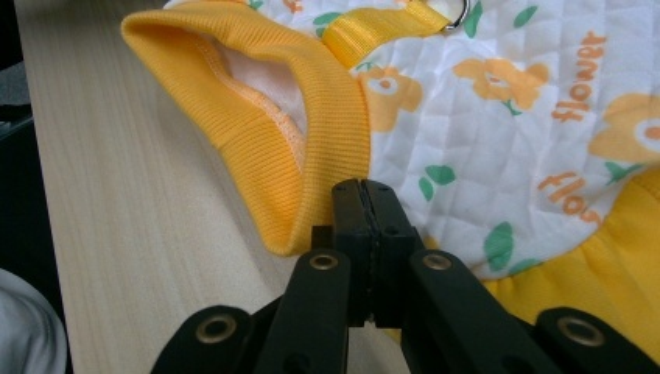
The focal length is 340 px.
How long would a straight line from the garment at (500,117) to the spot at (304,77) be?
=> around 5.8 centimeters
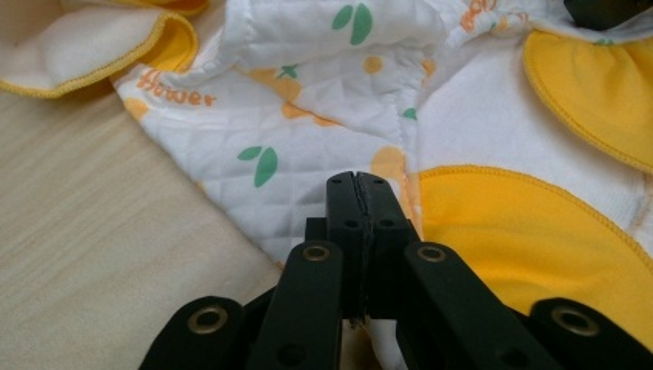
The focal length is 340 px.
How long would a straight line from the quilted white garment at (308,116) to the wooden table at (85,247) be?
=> around 8.5 centimeters
